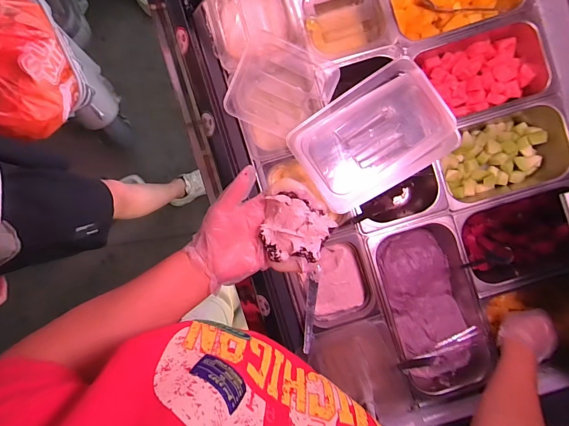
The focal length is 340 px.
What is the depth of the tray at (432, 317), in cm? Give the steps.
Endpoints: (411, 228), (457, 390)
True size ≈ 34.9 cm
Size in the image = sqrt((457 - 411)^2 + (390 - 228)^2) = 168 px
Depth = focal length * true size / size in the image = 340 * 34.9 / 168 = 70.6 cm
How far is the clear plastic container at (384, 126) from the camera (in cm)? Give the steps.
Endpoints: (312, 181), (439, 95)
True size ≈ 27.2 cm
Size in the image = sqrt((439 - 312)^2 + (181 - 95)^2) = 153 px
Depth = focal length * true size / size in the image = 340 * 27.2 / 153 = 60.4 cm
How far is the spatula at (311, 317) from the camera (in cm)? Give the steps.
Endpoints: (313, 271), (308, 354)
True size ≈ 16.1 cm
Size in the image = sqrt((313 - 308)^2 + (354 - 271)^2) = 83 px
Depth = focal length * true size / size in the image = 340 * 16.1 / 83 = 66.0 cm
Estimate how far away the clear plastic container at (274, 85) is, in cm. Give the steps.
Endpoints: (238, 62), (327, 103)
True size ≈ 18.4 cm
Size in the image = sqrt((327 - 238)^2 + (103 - 62)^2) = 98 px
Depth = focal length * true size / size in the image = 340 * 18.4 / 98 = 63.8 cm
